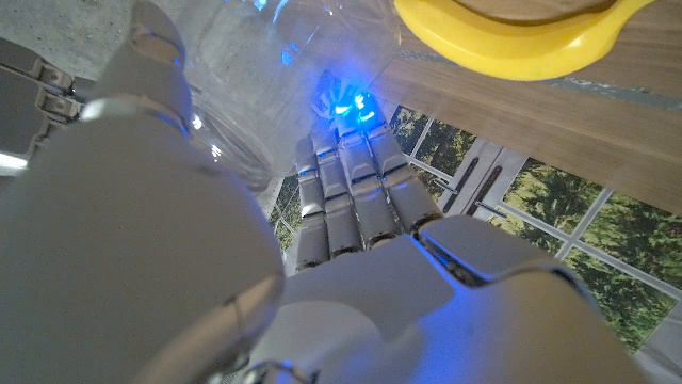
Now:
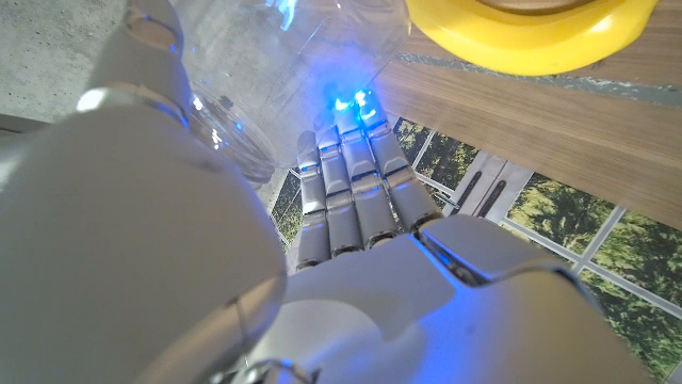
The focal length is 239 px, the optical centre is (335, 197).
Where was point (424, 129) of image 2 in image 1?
[423, 117]
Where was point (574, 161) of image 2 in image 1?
[564, 148]
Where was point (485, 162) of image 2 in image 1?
[482, 149]
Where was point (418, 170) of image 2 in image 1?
[417, 157]
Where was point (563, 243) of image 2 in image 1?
[554, 224]
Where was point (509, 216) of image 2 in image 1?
[505, 199]
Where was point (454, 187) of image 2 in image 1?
[452, 173]
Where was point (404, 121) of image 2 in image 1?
[403, 108]
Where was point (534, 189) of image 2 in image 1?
[528, 173]
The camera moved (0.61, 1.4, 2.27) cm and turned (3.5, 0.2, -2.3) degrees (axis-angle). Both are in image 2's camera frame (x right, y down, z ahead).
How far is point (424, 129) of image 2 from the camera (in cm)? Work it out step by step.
Match in image 1: (423, 117)
Lens distortion: small
With the camera's turn undone = (423, 117) rotated by (-3.5, -0.2, 2.3) degrees = (423, 136)
Shift in y = 136 - 129 = 7 px, too small to triangulate
Estimated depth ≈ 58.4 cm
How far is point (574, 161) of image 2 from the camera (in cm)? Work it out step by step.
Match in image 1: (564, 148)
Lens distortion: small
With the camera's turn undone = (564, 148) rotated by (-3.5, -0.2, 2.3) degrees = (562, 172)
Shift in x = 562 - 574 = -12 px
Pixels from centre = 562 - 335 = 227 px
Depth = (focal length × move right - pixels from centre × move ahead) / shift = (239 × 0.61 - 227 × 2.27) / (-12) = (145.79 - 515.29) / (-12) = -369.5 / (-12) = 30.8 cm
